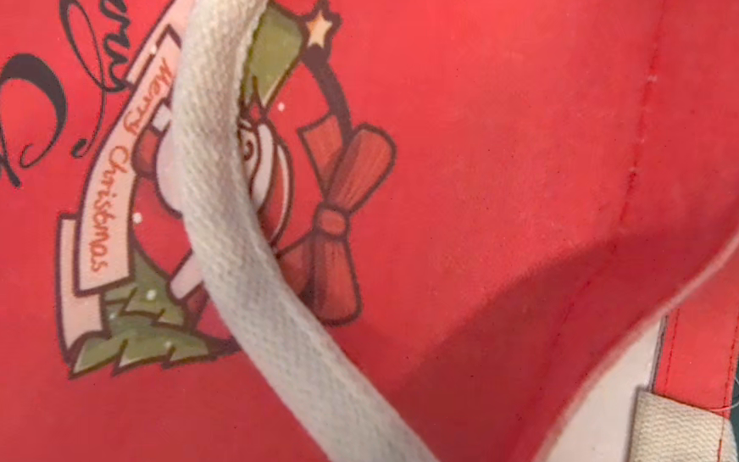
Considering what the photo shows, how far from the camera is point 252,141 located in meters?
0.137

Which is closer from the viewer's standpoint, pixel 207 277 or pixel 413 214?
pixel 413 214

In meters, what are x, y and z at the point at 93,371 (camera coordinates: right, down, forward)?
(-0.066, 0.032, 0.157)

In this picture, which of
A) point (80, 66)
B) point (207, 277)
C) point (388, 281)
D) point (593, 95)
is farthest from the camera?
point (80, 66)

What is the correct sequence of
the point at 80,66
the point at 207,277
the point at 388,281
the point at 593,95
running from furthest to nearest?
the point at 80,66 > the point at 207,277 > the point at 388,281 > the point at 593,95

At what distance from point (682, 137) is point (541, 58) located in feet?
0.093

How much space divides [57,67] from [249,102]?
81mm

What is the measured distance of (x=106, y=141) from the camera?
0.169m

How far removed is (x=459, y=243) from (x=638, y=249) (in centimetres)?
3.2

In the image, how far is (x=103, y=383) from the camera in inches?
6.08

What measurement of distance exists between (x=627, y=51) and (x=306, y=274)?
76 millimetres

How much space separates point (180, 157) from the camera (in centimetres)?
14.0

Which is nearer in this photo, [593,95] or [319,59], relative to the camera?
[593,95]

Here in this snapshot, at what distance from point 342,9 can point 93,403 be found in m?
0.108

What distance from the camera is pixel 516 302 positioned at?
10.0 centimetres

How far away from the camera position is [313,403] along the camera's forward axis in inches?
4.49

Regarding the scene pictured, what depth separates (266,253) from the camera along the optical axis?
129 mm

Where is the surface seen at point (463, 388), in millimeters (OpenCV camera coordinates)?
(18, 27, 103)

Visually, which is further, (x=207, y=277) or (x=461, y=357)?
(x=207, y=277)

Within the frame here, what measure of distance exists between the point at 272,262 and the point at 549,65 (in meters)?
0.070

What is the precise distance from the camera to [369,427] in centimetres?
10.7

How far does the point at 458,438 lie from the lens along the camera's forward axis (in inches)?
3.98

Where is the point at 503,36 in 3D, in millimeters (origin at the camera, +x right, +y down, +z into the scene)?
(25, -34, 102)
